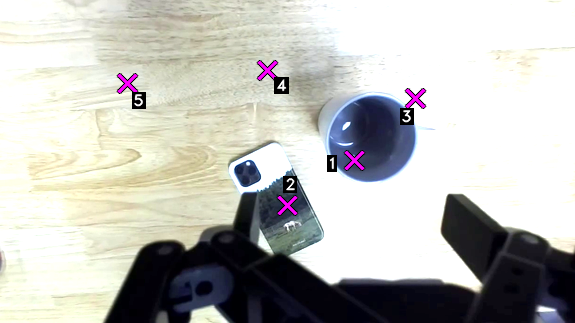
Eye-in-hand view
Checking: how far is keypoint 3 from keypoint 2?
21.0 centimetres

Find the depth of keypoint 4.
41.6 centimetres

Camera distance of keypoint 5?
41.5 centimetres

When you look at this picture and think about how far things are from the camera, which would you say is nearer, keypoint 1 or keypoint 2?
keypoint 1

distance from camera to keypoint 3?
42.8 centimetres

